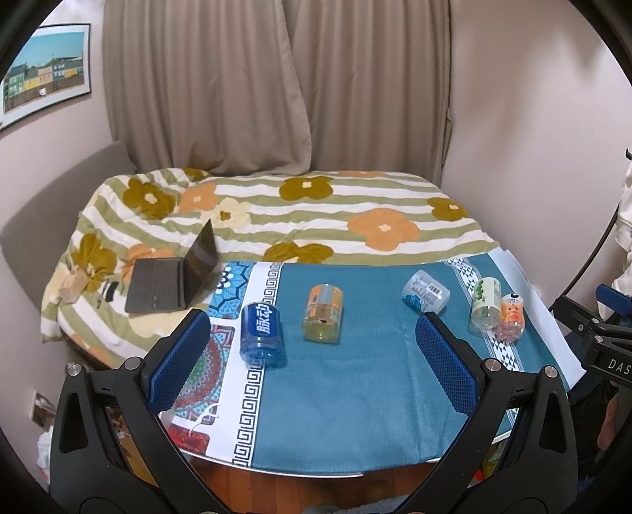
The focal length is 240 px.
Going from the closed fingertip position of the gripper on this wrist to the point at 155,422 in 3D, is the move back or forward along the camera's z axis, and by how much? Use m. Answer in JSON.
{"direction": "back", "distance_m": 0.089}

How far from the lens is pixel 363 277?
19.57 inches

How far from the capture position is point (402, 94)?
123.7 centimetres

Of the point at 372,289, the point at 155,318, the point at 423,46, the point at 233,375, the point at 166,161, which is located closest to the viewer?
the point at 233,375

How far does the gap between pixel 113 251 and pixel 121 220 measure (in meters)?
0.189

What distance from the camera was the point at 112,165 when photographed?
1063 mm

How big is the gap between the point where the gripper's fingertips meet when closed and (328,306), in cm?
25.0

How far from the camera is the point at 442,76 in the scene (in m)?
1.106

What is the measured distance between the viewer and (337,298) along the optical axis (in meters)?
0.389

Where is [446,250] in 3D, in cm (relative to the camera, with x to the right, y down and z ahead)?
(50.3, 3.0, 82.4)

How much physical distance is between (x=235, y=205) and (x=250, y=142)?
493mm

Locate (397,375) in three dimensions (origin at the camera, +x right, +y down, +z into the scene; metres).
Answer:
(0.130, 0.208, 0.321)

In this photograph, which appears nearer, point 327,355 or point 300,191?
point 327,355

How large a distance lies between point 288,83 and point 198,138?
0.681 meters

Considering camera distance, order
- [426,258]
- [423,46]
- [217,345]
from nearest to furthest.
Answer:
[217,345] < [426,258] < [423,46]

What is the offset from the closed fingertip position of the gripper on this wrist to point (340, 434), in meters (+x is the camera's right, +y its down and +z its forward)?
(0.036, 0.226, 0.122)

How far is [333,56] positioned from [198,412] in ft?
5.126

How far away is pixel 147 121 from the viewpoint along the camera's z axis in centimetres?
115.7

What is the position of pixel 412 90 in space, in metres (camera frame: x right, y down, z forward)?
(0.620, -0.957, 1.229)

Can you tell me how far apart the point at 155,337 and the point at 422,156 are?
5.765 feet

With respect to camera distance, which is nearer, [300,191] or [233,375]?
[233,375]

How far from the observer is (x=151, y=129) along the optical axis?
1.189 metres

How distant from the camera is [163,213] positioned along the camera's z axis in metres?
1.062

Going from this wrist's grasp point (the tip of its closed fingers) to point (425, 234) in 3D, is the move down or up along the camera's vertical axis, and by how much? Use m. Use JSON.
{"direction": "up", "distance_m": 0.067}

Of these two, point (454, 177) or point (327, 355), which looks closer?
point (327, 355)

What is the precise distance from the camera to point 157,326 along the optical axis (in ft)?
1.904

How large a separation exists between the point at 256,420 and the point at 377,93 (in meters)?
1.586
